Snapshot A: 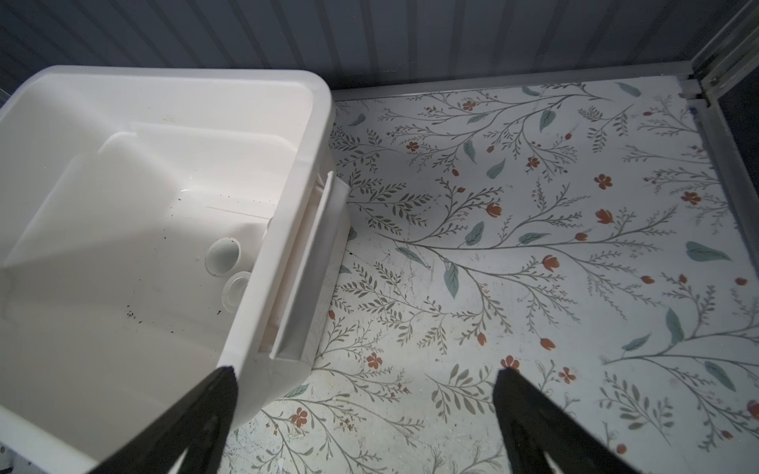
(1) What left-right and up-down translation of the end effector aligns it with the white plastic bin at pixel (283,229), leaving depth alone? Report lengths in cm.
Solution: Left by 4.2 centimeters, up by 2.4 centimeters.
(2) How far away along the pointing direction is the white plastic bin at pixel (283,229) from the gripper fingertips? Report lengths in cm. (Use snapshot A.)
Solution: Around 6.7 centimeters.
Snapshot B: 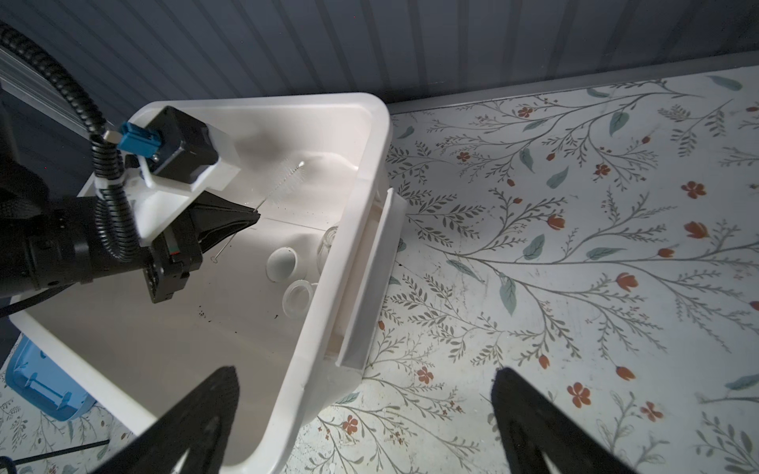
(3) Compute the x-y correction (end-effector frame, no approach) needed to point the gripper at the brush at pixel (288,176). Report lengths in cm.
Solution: Left by 8.5 centimeters, up by 0.2 centimeters.
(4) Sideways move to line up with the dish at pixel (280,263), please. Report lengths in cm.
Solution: Left by 10.1 centimeters.
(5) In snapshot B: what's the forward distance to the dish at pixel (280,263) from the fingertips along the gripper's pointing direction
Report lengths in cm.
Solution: Around 21.7 centimeters.
